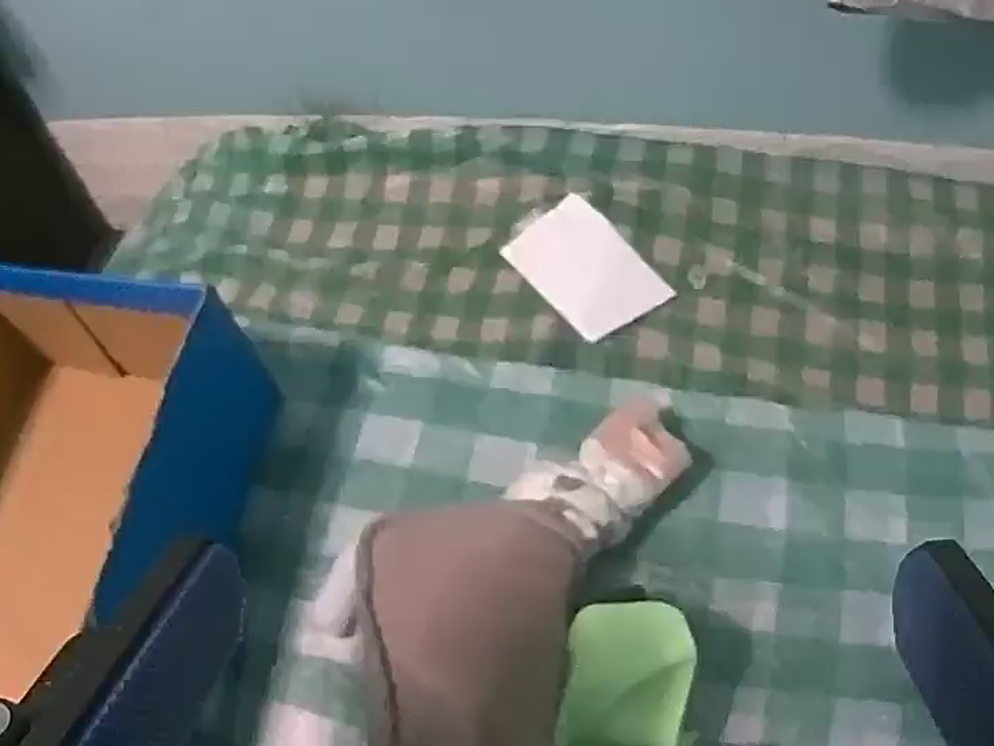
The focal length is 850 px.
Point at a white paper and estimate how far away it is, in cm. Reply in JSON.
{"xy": [589, 266], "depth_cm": 95.2}
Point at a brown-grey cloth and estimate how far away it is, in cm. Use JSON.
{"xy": [452, 665], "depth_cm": 35.3}
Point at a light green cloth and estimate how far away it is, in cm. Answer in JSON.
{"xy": [624, 686], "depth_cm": 33.7}
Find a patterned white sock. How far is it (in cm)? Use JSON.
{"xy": [617, 479], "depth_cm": 41.5}
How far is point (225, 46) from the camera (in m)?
1.003
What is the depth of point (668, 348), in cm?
89.5
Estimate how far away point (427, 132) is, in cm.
105.7
